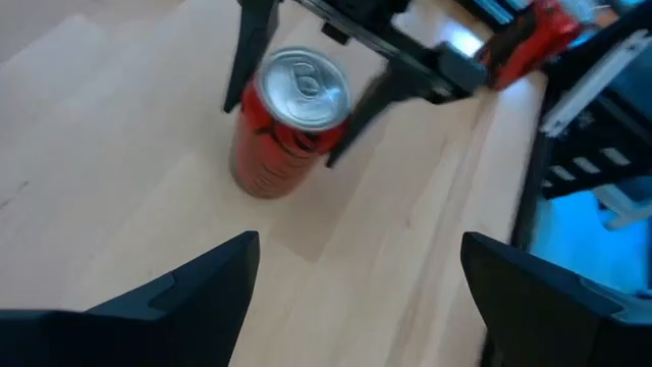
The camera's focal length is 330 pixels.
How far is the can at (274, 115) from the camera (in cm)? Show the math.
Actual span ~ 6.0 cm
Endpoints: (243, 92), (325, 153)
Apparent span = sqrt((325 - 243)**2 + (153 - 92)**2) = 102 px
Distance = focal length * actual span / apparent span = 330 * 6.0 / 102 = 19.4 cm
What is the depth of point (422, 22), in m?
0.43
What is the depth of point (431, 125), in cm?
38.5
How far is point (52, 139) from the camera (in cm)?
24.3
